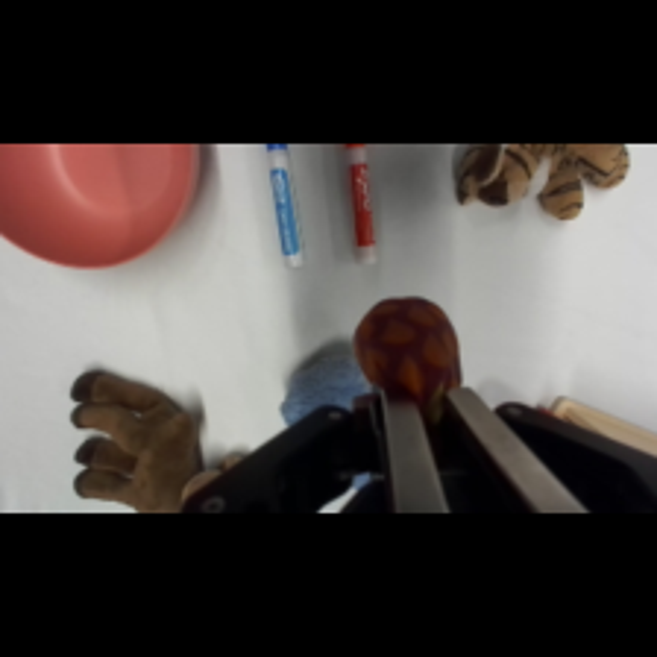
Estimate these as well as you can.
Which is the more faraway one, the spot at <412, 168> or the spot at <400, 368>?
spot at <412, 168>
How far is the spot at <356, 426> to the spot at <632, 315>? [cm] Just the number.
36.0
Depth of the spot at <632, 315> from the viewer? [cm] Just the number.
33.7
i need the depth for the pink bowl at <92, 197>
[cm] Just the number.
30.2
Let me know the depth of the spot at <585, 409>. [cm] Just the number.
35.9
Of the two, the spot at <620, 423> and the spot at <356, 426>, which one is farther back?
spot at <620, 423>
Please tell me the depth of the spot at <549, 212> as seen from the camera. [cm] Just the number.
29.9
